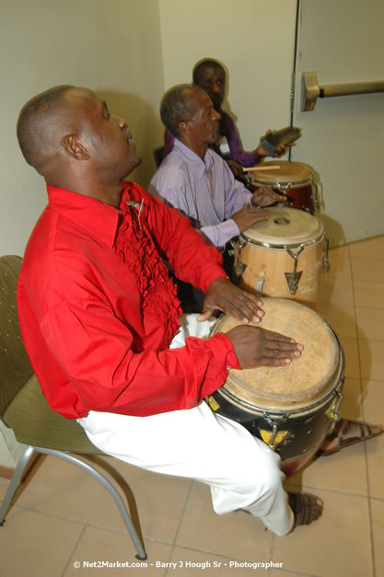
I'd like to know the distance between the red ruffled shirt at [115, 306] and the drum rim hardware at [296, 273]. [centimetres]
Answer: 68.3cm.
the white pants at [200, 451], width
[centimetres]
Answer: 37.7cm.
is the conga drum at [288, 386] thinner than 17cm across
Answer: No.
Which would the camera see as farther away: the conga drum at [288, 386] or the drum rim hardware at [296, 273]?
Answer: The drum rim hardware.
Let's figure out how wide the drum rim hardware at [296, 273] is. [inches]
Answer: 2.2in.
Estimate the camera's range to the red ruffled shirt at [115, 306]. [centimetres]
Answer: 121.2cm.
